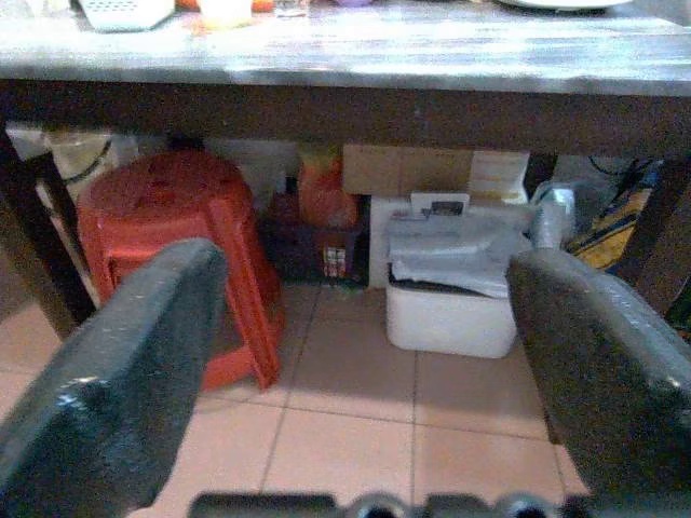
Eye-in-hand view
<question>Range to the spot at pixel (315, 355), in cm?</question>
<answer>106 cm</answer>
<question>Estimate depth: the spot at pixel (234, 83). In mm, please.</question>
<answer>486 mm</answer>
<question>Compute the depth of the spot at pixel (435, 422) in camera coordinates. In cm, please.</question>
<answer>92 cm</answer>
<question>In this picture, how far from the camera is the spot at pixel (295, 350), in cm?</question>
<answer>107 cm</answer>
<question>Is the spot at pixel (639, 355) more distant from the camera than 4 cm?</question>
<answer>yep</answer>
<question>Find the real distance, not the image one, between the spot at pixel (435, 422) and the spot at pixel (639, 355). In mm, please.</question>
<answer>928 mm</answer>
